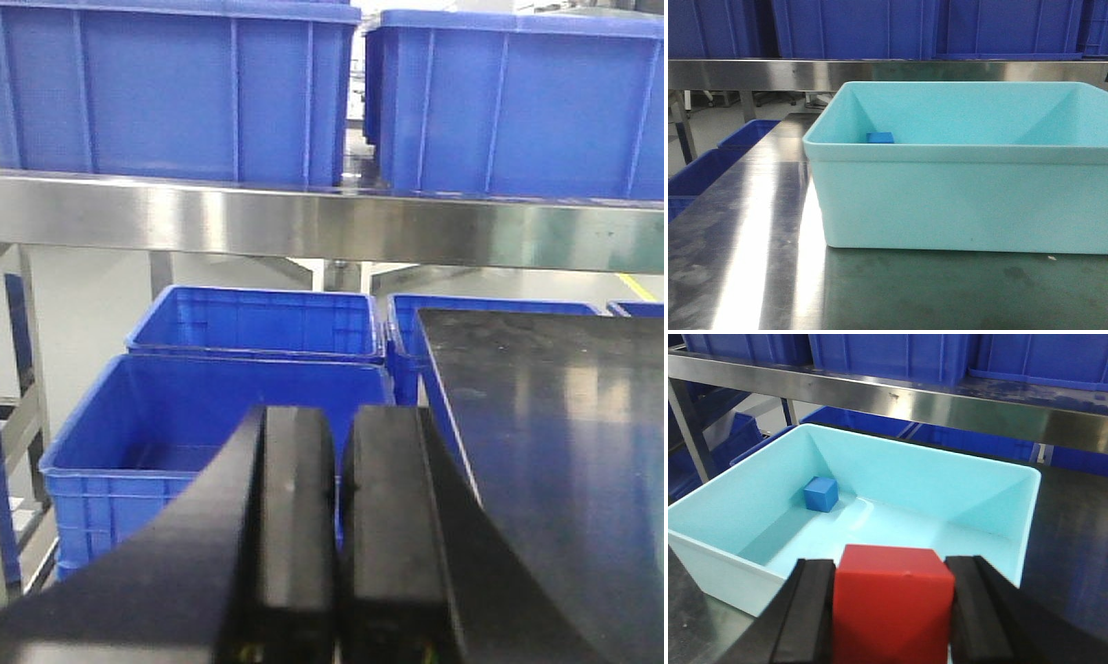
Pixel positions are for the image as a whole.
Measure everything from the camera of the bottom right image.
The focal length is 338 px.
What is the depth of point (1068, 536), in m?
0.437
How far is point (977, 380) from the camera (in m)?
0.672
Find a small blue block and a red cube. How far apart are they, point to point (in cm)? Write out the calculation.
Small blue block: at (820, 493), depth ≈ 45.4 cm
Red cube: at (893, 599), depth ≈ 9.4 cm
Offset in the image plane ≈ 9.5 cm
Depth offset = 45.4 - 9.4 = 36.0 cm
Total distance = √(offset in the image plane² + depth offset²) = √(9.5² + 36.0²) = 37.2 cm
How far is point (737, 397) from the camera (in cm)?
140.8
